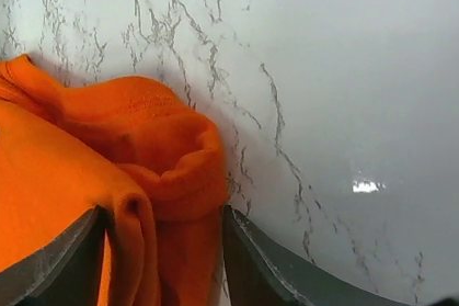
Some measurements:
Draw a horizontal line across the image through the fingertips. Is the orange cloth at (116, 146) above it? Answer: Yes
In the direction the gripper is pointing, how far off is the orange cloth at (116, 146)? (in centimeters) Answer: 3.6 cm
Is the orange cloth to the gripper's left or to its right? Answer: Left
